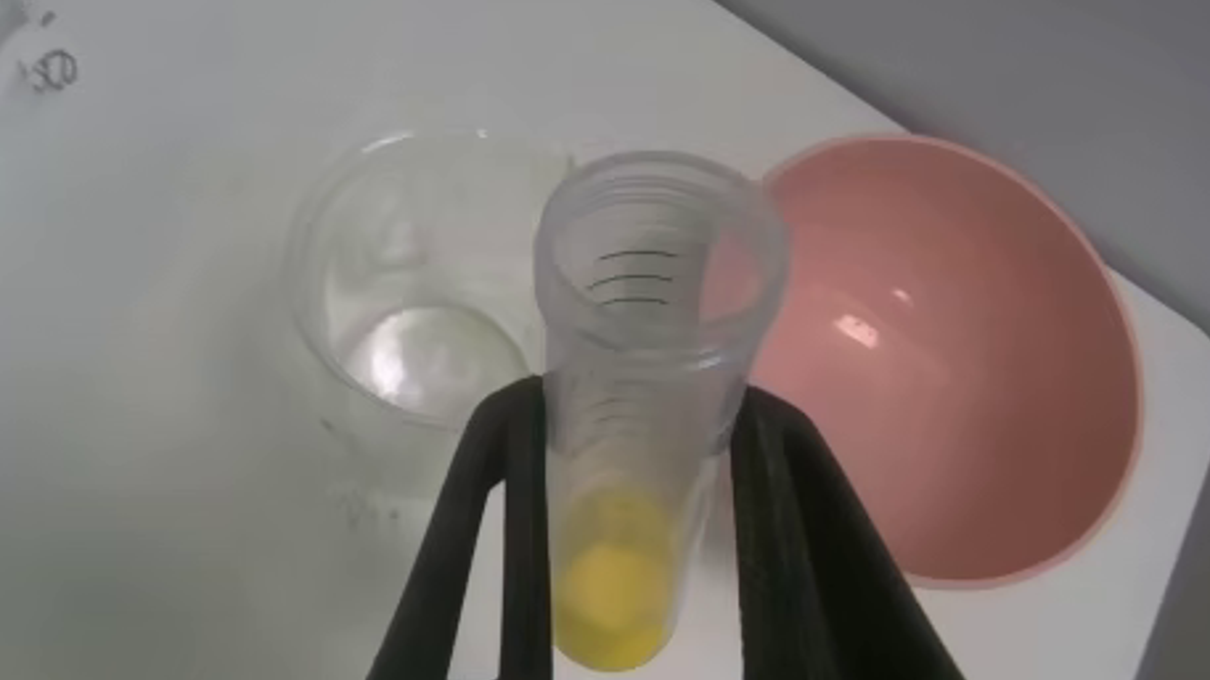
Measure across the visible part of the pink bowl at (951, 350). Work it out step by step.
True size ≈ 14.8 cm
Edge pixels: (798, 156), (1093, 530)
Apparent size = √((1093 − 798)² + (530 − 156)²) = 476 px
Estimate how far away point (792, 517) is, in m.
0.098
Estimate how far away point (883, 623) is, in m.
0.085
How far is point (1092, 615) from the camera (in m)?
0.338
